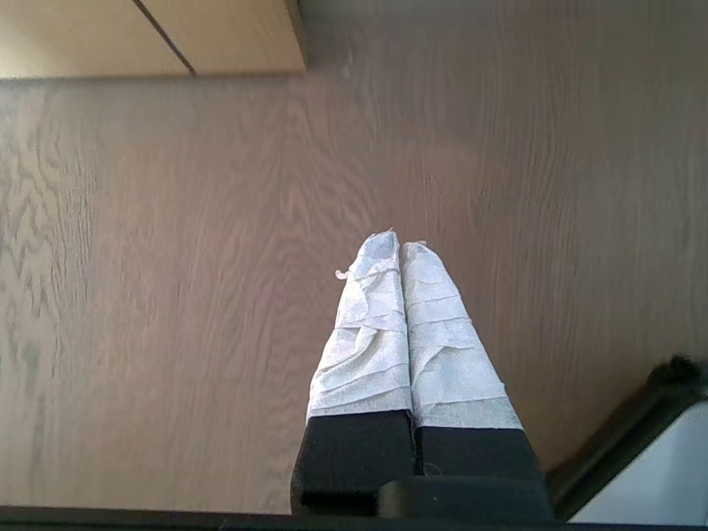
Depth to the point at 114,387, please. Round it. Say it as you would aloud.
sixty-four centimetres
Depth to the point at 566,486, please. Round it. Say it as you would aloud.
thirty-eight centimetres
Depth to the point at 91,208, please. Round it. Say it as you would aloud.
sixty-seven centimetres
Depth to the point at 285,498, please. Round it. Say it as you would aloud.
sixty-one centimetres
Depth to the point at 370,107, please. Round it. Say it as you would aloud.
sixty-six centimetres
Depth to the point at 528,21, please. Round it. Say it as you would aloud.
sixty-six centimetres
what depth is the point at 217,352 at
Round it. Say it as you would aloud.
sixty-four centimetres
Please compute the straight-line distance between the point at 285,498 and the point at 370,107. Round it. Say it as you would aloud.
fifty-three centimetres
